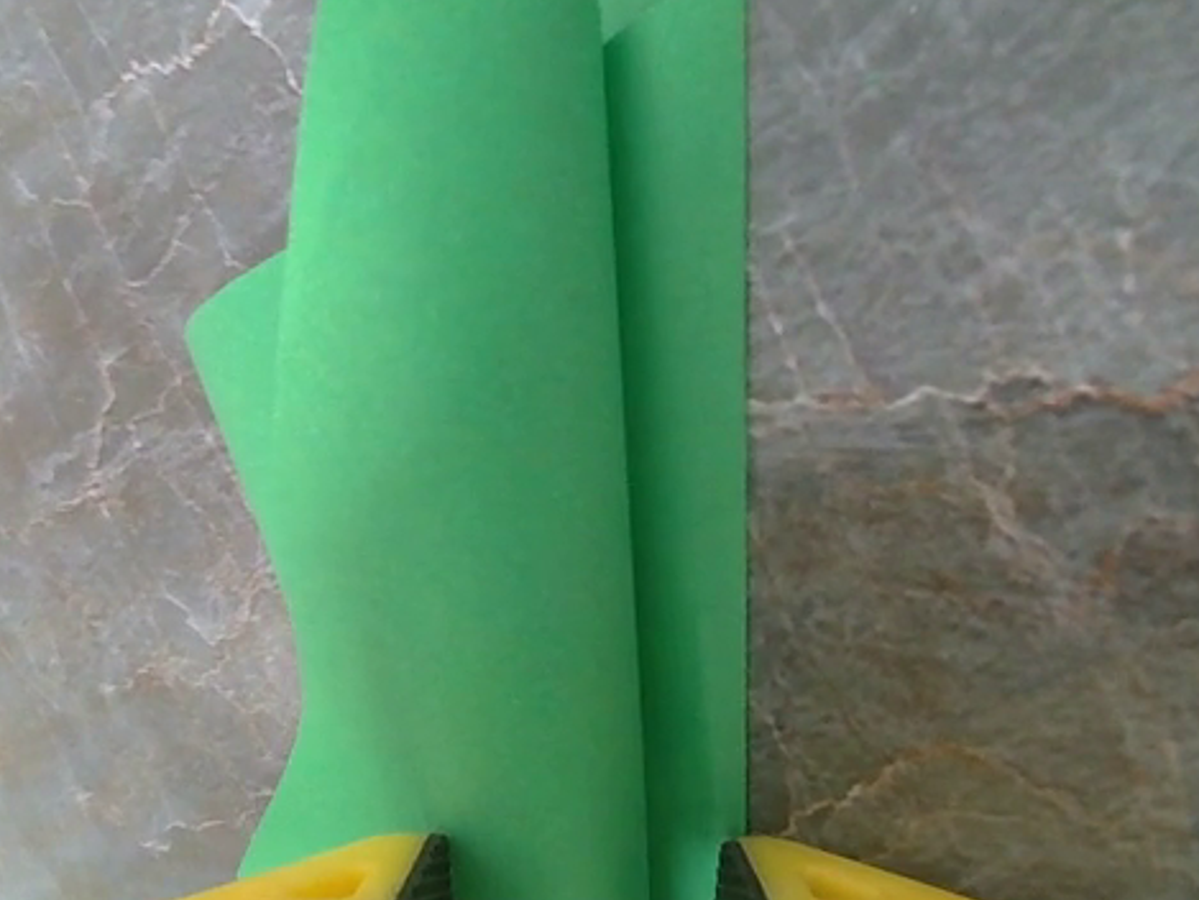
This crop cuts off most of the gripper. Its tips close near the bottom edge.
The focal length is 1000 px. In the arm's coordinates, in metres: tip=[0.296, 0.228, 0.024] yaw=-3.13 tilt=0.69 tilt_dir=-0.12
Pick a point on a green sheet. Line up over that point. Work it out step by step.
Green sheet: at (474, 387)
Going straight down, the gripper lands at: (587, 876)
Error right in the image ≈ -0.009 m
Error up in the image ≈ 0.046 m
Image right, in the arm's axes = (cos(yaw), sin(yaw)) = (cos(-3.13), sin(-3.13)) = (-1.000, -0.012)
Image up, in the arm's axes = (-sin(yaw), cos(yaw)) = (0.012, -1.000)
Move = error right × image right + error up × image up = -0.009 × (-1.000, -0.012) + 0.046 × (0.012, -1.000) = (0.010, -0.046) m
Target = tip + move = (0.296, 0.228) + (0.010, -0.046) = (0.306, 0.182) m
Length of the move = √(0.010² + (-0.046)²) = 0.047 m
Lined up before the move (within 0.02 m)? 0.047 ≥ 0.02, so no
